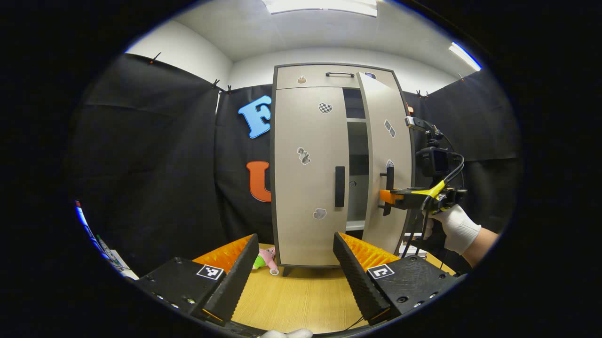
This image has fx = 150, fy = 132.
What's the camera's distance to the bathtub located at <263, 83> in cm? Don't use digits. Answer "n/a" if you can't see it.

n/a

Are the camera and the spot at <330, 235> separated by more than 20 centimetres?

Yes.

